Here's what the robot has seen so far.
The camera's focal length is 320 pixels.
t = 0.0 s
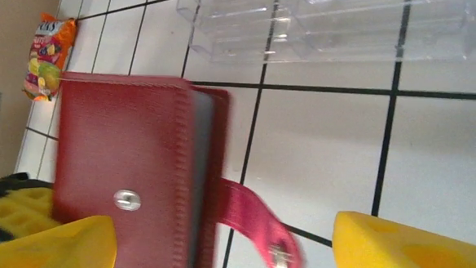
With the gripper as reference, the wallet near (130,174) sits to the left.
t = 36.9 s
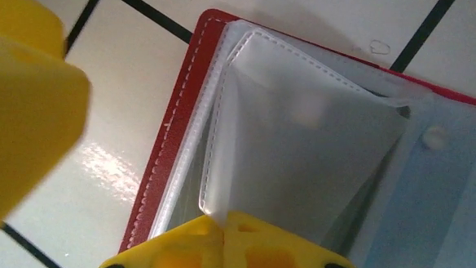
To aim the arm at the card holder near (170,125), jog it 1.7 cm left and 1.9 cm up.
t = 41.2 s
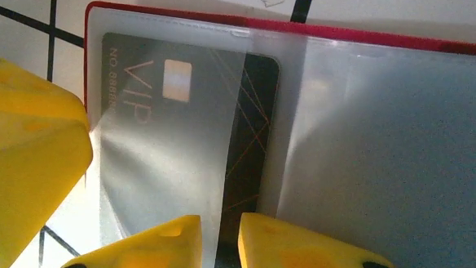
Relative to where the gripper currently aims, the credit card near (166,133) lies 1.6 cm left and 2.4 cm up.
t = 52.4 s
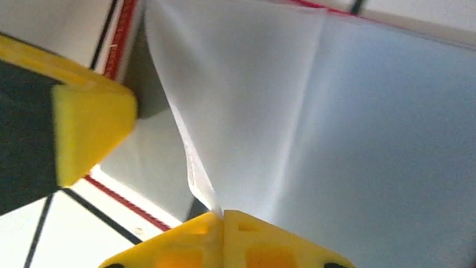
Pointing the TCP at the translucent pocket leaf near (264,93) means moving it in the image up.
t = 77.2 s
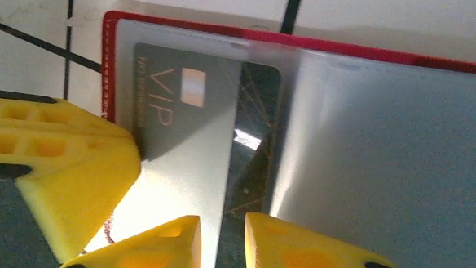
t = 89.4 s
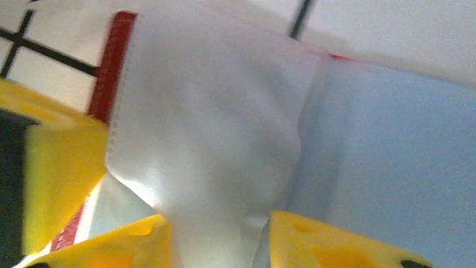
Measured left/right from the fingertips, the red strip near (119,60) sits 3.7 cm left.
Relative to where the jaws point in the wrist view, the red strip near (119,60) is 3.7 cm up.
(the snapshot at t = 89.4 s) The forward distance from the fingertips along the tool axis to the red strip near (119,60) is 4.6 cm.
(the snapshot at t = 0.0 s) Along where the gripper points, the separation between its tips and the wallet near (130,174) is 4.0 cm.
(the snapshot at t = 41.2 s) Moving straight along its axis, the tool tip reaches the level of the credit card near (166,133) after 1.5 cm.
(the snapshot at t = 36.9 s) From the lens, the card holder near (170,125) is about 11.1 cm away.
